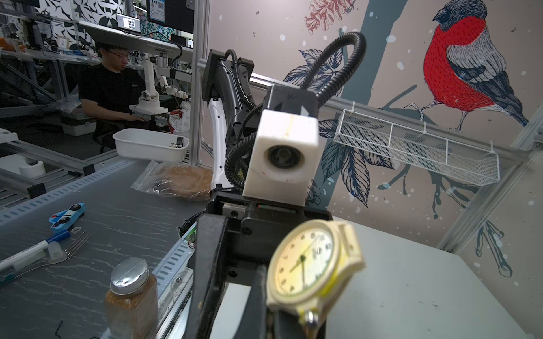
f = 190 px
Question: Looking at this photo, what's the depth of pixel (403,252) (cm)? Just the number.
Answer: 60.9

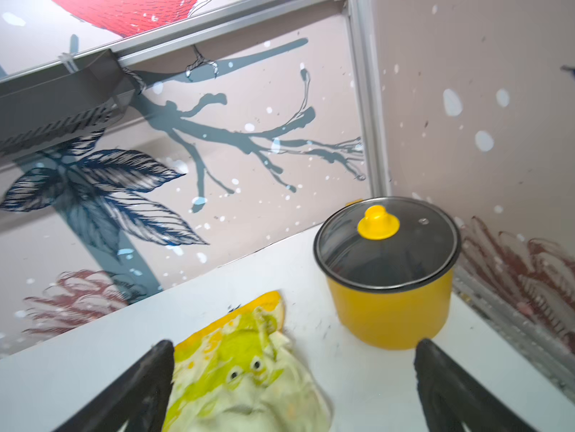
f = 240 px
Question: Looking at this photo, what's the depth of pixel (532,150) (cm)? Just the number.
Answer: 23.3

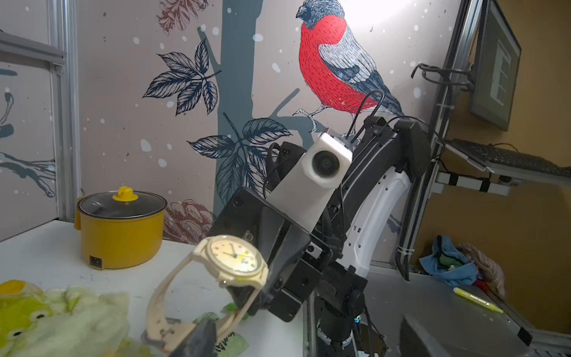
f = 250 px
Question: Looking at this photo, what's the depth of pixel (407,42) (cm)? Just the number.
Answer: 65.1

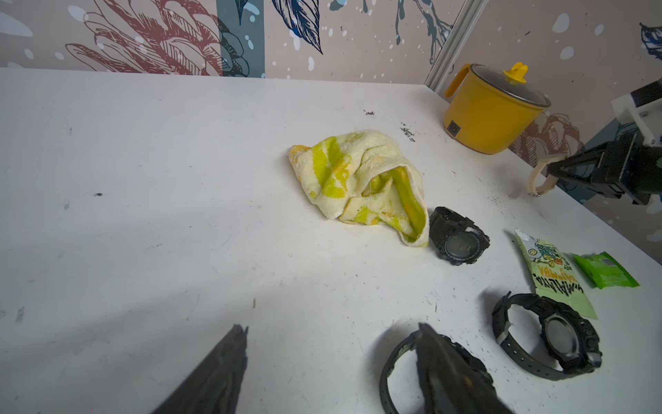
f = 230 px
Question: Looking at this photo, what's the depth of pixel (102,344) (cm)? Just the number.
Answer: 16.6

